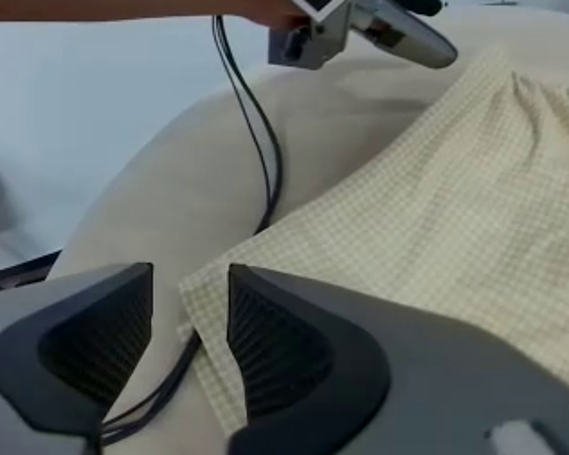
(1) Let me know the depth of the surface at (321, 132). [inches] Return JSON.
Solution: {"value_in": 10.8}
(2) Let me know the depth of the surface at (442, 54). [inches] Return JSON.
Solution: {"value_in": 8.4}
(3) Let me know the depth of the surface at (11, 155). [inches] Return JSON.
Solution: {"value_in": 24.9}
(4) Let me know the depth of the surface at (341, 344). [inches] Return JSON.
Solution: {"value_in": 2.9}
(5) Let me know the depth of the surface at (161, 292). [inches] Return JSON.
Solution: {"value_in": 8.2}
(6) Let me know the depth of the surface at (240, 151). [inches] Return JSON.
Solution: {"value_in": 11.0}
(7) Say the depth of the surface at (60, 36). [inches] Return JSON.
Solution: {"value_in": 17.2}
